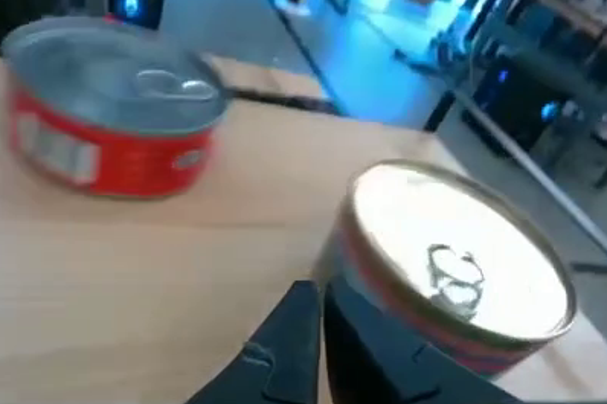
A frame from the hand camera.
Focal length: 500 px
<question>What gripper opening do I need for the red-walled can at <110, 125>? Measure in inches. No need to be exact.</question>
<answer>3 inches</answer>
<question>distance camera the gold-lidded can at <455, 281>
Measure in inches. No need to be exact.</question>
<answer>6 inches</answer>
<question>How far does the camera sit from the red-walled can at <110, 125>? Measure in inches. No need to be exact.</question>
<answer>7 inches</answer>
